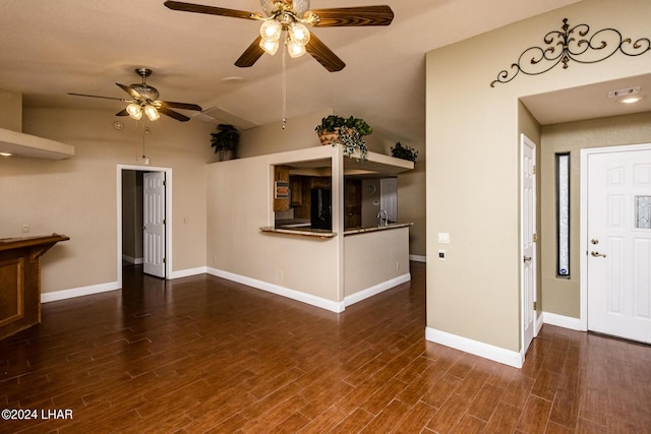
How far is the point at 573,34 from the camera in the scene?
2430 millimetres

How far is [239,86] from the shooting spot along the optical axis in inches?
175

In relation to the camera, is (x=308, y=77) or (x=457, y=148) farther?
(x=308, y=77)

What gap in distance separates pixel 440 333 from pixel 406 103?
3.25 m

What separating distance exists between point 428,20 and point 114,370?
4.14 meters

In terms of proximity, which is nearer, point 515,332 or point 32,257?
point 515,332

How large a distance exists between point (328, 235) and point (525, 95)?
255cm

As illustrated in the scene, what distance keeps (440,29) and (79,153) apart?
5.35 meters

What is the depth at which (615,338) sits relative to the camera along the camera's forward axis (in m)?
3.29

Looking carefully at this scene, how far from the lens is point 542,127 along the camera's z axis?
3658 millimetres

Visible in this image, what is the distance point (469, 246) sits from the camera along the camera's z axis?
3.02 meters

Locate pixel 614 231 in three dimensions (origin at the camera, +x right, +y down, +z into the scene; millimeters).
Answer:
(3055, 150, 3318)

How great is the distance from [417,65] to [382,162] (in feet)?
5.08

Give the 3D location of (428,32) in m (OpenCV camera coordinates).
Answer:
(0.96, -1.73, 2.93)

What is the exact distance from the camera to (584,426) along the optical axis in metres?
2.05

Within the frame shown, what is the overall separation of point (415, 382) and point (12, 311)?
437 centimetres

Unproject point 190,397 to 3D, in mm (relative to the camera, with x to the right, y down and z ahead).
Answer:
(-1012, 1359, 2359)

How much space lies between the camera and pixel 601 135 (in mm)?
3342

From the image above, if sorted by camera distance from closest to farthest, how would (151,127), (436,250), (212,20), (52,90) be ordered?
(212,20) < (436,250) < (52,90) < (151,127)

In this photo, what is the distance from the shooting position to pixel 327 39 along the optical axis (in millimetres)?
3146

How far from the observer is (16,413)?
2170 millimetres

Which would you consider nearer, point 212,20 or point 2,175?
point 212,20

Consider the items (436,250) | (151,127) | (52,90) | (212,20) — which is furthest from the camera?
(151,127)
